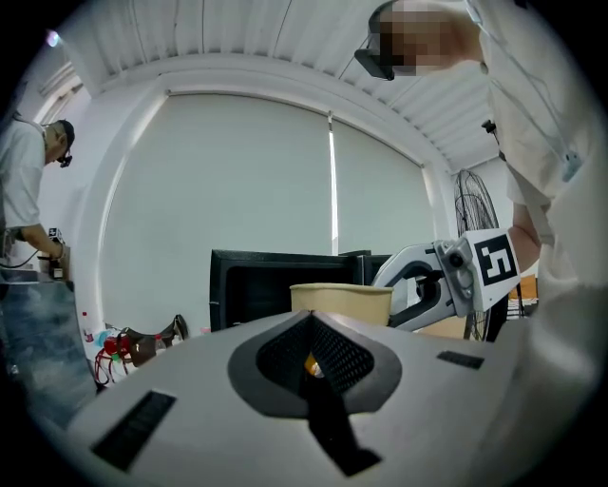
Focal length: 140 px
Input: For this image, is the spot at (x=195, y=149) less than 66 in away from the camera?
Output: Yes
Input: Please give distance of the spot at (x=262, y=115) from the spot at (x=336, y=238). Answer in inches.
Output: About 48.4 in
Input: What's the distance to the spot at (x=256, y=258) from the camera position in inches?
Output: About 11.7 in
